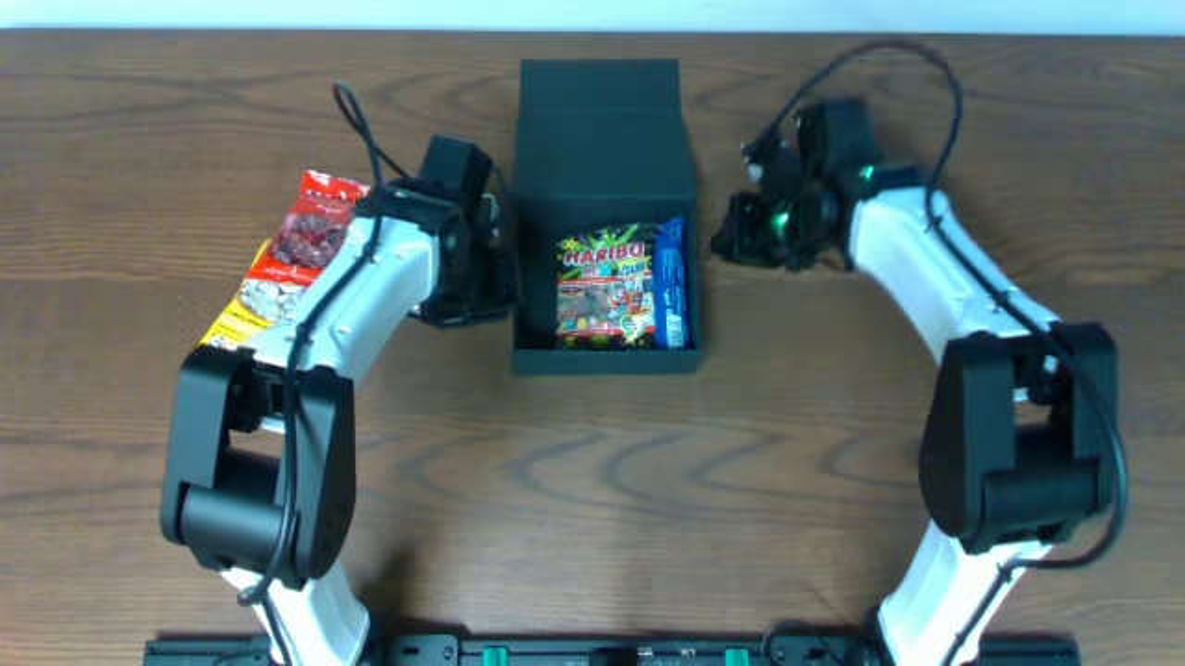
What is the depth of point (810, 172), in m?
0.739
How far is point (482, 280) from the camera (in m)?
0.780
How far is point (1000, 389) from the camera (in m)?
0.474
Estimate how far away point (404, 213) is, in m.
0.630
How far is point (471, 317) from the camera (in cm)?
81.2
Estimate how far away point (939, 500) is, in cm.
52.2
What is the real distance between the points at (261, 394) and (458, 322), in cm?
33.9
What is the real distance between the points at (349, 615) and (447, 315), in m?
0.289
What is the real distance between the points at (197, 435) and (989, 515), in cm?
45.2
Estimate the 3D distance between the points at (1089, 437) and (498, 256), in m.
0.516
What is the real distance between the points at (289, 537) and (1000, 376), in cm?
40.6
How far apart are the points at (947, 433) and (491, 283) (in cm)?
44.2
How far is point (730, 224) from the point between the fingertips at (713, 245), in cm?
4.5
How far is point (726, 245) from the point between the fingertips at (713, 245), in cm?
9.5
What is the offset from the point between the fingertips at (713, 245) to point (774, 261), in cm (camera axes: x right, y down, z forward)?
4.6, 2.5, -8.8
